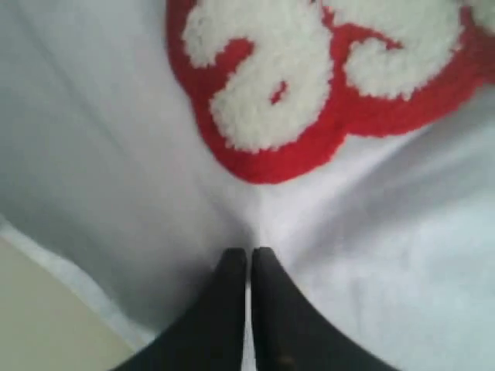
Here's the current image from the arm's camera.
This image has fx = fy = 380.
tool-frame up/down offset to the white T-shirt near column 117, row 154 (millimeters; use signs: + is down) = -39
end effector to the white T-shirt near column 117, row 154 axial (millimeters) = 7
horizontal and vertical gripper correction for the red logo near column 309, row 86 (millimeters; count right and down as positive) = [16, -59]
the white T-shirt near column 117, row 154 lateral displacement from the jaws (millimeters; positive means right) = -39
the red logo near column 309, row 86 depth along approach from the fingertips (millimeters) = 6
